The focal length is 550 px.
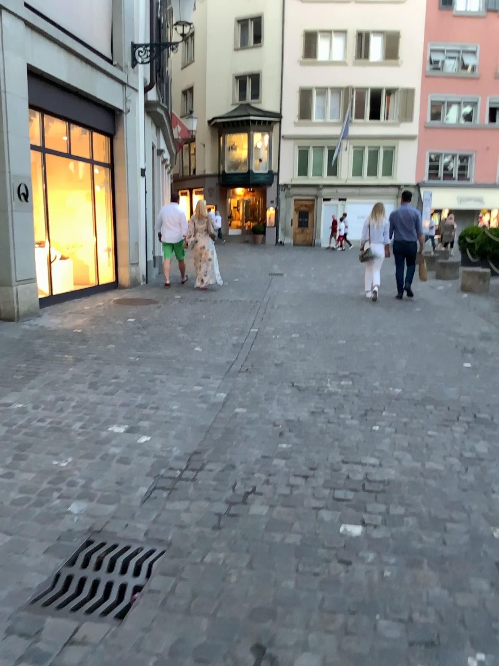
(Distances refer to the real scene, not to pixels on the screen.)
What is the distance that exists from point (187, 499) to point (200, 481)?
7.6 inches

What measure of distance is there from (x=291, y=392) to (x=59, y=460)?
186 cm

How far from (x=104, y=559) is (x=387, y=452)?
5.53ft

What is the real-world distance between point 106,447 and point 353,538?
1592 mm

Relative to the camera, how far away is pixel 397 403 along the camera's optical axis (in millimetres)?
4020

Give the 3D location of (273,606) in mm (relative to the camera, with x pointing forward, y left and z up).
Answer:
(1929, -86, -981)

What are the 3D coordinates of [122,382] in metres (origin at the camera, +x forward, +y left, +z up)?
(4.46, 1.02, -0.46)

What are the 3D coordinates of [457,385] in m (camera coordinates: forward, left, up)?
(4.44, -1.68, -0.48)

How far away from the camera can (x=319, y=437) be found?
342 centimetres

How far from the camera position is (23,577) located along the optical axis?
210 centimetres

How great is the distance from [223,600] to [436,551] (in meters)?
0.89

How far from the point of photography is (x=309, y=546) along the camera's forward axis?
228 centimetres

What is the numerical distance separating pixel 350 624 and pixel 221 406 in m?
2.29

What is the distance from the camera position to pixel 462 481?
281 cm

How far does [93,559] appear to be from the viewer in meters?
2.25

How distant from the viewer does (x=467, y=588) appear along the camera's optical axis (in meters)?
2.00

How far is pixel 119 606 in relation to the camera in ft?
6.42

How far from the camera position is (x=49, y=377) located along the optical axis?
4477mm
